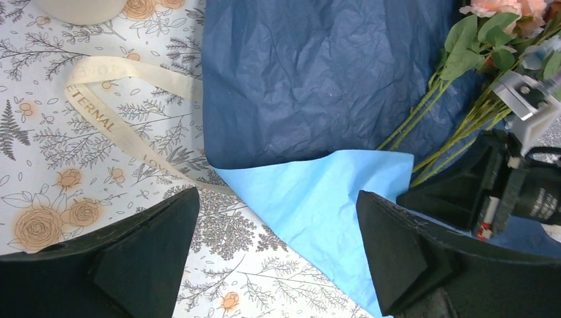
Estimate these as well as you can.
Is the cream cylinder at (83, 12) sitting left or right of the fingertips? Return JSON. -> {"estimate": "left"}
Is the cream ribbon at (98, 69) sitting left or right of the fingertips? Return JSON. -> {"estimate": "left"}
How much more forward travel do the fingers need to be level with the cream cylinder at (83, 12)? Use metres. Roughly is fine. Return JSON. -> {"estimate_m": 0.23}
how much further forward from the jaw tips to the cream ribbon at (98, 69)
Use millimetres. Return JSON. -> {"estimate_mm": 186}
